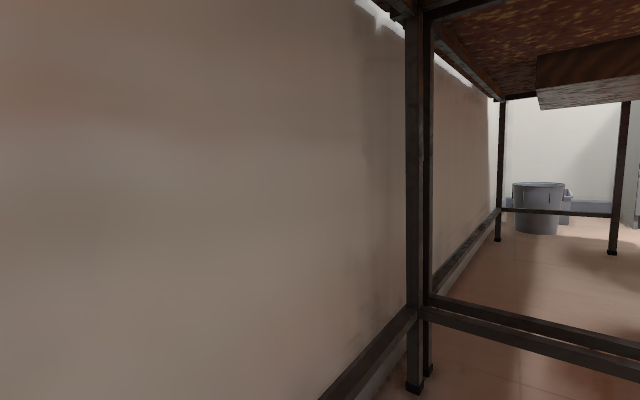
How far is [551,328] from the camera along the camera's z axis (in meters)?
0.480

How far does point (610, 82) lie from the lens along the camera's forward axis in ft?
2.627

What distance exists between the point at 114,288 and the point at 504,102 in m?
1.666

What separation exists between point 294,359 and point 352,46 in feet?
1.601

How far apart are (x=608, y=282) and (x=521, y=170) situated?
142.8cm

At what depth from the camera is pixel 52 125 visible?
198mm

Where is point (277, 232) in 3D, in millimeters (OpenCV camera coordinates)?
(-53, 41, 370)

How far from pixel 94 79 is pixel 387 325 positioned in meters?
0.643

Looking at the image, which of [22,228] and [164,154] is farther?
[164,154]

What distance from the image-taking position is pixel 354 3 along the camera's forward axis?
48.4cm

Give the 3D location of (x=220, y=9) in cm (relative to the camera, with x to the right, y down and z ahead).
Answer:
(-9.9, -18.9, 29.3)

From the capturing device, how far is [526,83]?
3.886 ft

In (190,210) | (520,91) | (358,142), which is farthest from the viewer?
(520,91)

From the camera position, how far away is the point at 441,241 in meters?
0.963

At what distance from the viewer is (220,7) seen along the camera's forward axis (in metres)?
0.293

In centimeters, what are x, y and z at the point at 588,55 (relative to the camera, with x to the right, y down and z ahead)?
(70.0, -37.7, 76.9)

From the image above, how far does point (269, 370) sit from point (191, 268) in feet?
0.602

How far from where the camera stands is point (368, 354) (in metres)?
0.434

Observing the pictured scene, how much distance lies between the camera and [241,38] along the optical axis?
1.030 feet

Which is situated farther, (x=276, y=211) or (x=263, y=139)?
(x=276, y=211)

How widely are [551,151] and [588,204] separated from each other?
43.0 cm

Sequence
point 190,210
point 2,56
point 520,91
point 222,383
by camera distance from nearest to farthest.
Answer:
1. point 2,56
2. point 190,210
3. point 222,383
4. point 520,91

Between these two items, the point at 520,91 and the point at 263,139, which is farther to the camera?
the point at 520,91
